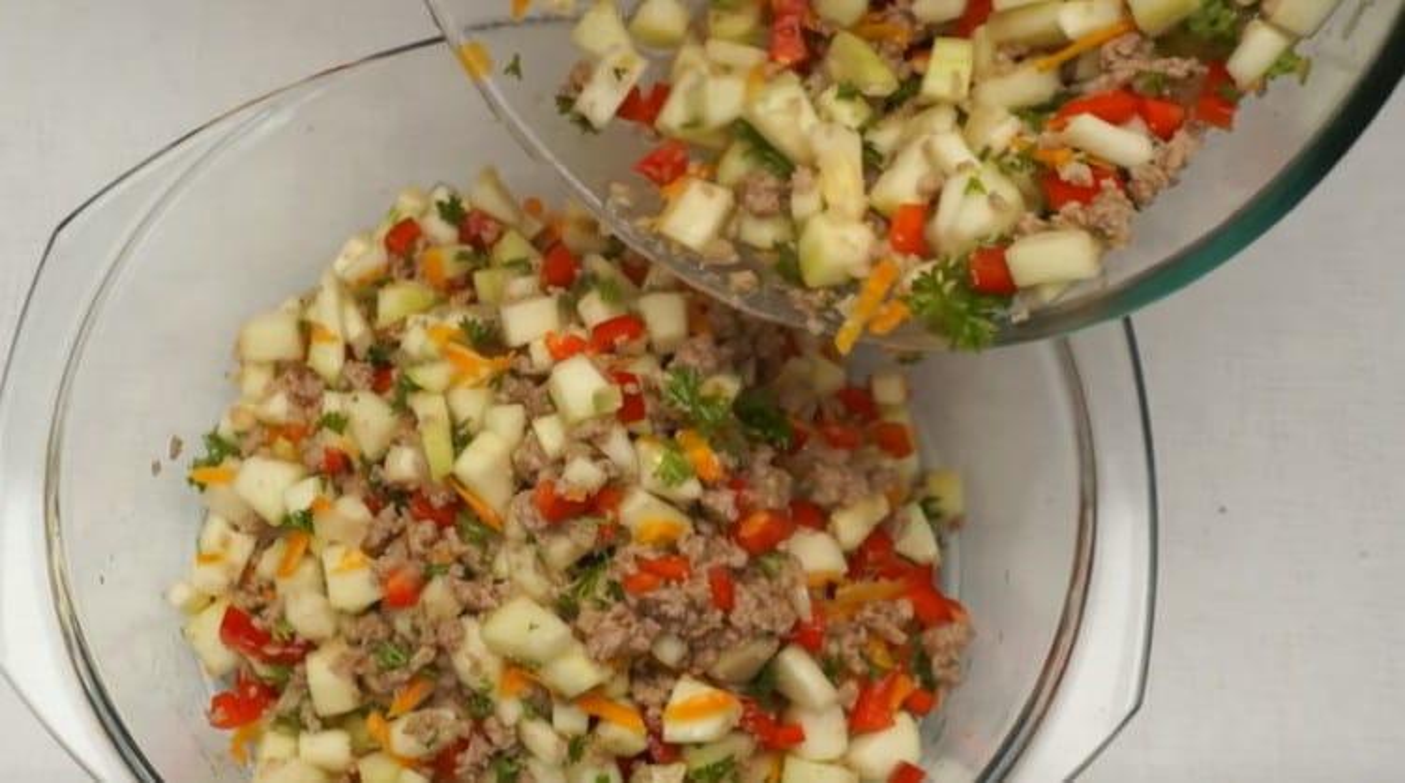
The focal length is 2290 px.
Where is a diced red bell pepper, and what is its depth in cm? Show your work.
Position in the image: (259, 639)
Edge pixels: (220, 622), (302, 658)
Size in pixels = √((302 - 220)² + (658 - 622)²) = 90 px
Physical size ≈ 2.1 cm
Depth = focal length × physical size / size in pixels = 2290 × 2.1 / 90 = 53.4 cm
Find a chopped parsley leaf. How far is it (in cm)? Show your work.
Position in the image: (956, 306)
Edge pixels: (918, 276), (993, 338)
Size in pixels = √((993 - 918)² + (338 - 276)²) = 97 px
Physical size ≈ 1.8 cm
Depth = focal length × physical size / size in pixels = 2290 × 1.8 / 97 = 42.5 cm
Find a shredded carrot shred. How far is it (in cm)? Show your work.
Position in the image: (1085, 45)
Edge pixels: (1035, 66), (1132, 23)
Size in pixels = √((1132 - 1035)² + (66 - 23)²) = 106 px
Physical size ≈ 2.0 cm
Depth = focal length × physical size / size in pixels = 2290 × 2.0 / 106 = 43.2 cm
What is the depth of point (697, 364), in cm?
50.4
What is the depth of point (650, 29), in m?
0.457
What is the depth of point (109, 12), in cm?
60.1
